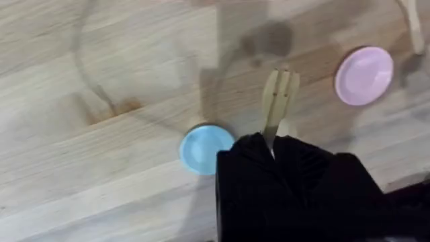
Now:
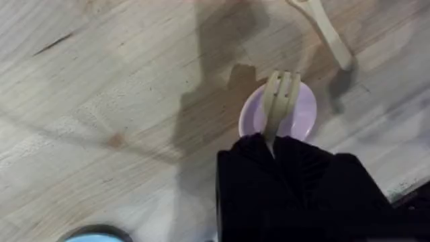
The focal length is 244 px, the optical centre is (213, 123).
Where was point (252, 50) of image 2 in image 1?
[361, 22]
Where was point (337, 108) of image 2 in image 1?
[403, 83]
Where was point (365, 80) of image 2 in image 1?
[429, 66]
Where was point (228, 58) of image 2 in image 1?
[344, 24]
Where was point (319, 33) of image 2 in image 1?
[407, 22]
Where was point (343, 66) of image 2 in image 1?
[417, 51]
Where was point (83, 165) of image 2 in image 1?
[231, 72]
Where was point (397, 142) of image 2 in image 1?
out of view
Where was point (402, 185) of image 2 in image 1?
out of view
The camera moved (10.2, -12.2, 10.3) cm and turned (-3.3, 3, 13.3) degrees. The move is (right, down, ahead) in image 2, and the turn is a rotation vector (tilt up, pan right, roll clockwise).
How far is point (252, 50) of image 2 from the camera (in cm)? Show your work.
Match in image 1: (361, 22)
Lens distortion: small
With the camera's turn undone = (361, 22) rotated by (3.3, -3, -13.3) degrees = (320, -22)
Shift in y = -22 - 50 = -72 px
Pixels from centre = -22 - 123 = -145 px
Depth = (focal length · move down - pixels from centre · move ahead) / shift = (244 · (-12.2) - (-145) · 10.3) / (-72) = (-2976.8 - (-1493.5)) / (-72) = -1483.3 / (-72) = 20.6 cm
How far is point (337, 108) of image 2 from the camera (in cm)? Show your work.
Match in image 1: (403, 83)
Lens distortion: small
With the camera's turn undone = (403, 83) rotated by (3.3, -3, -13.3) degrees = (371, 30)
Shift in y = 30 - 108 = -78 px
Pixels from centre = 30 - 123 = -93 px
Depth = (focal length · move down - pixels from centre · move ahead) / shift = (244 · (-12.2) - (-93) · 10.3) / (-78) = (-2976.8 - (-957.9)) / (-78) = -2018.9 / (-78) = 25.9 cm
